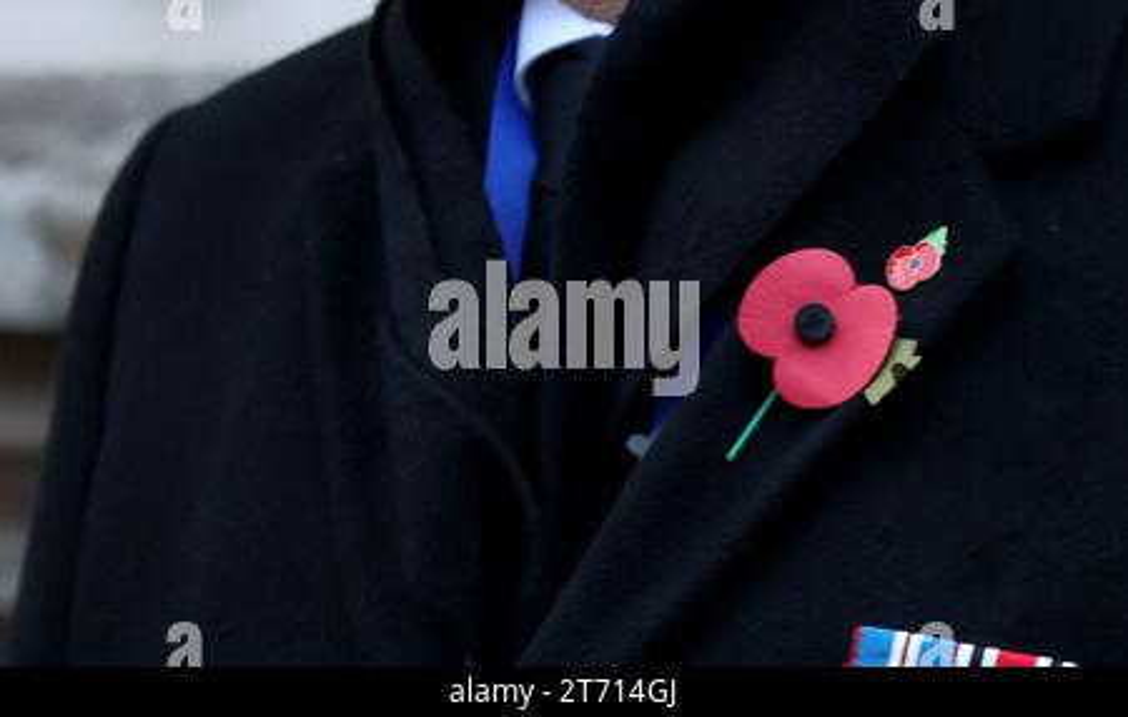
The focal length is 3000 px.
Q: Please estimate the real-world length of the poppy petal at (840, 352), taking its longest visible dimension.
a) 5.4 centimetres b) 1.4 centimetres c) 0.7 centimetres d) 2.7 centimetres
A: a
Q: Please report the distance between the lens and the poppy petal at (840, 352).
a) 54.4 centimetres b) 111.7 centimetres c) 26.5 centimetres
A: b
